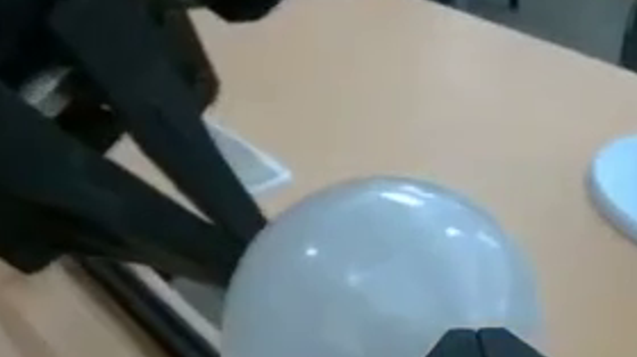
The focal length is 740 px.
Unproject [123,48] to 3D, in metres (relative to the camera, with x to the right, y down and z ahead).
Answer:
(-0.043, -0.029, 0.177)

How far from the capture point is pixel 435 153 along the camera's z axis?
816mm

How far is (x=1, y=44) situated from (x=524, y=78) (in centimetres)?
93.1

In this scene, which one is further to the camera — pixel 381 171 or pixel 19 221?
pixel 381 171

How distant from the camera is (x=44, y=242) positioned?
7.54 inches

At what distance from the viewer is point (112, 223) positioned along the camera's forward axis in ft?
0.559

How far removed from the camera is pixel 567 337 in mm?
546

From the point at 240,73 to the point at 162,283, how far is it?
0.475 metres

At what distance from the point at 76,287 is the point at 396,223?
0.504 metres

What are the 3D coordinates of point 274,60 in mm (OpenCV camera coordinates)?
(-56, -160, 1057)

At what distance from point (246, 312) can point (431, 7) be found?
124.1 centimetres

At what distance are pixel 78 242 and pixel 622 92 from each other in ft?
3.122

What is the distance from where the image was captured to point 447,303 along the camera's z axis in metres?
0.133

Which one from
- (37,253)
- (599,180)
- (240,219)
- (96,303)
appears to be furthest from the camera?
(599,180)

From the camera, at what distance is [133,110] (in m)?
0.176

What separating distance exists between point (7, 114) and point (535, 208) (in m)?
0.617

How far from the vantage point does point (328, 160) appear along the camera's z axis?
800 millimetres

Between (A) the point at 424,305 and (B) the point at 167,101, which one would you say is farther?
(B) the point at 167,101

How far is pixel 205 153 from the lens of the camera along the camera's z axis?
6.87 inches

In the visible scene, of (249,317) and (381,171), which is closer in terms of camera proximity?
(249,317)

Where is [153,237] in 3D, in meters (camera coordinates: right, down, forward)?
(-0.035, 0.013, 0.170)

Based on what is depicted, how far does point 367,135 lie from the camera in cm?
85.4

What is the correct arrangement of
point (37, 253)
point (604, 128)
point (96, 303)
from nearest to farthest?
point (37, 253), point (96, 303), point (604, 128)
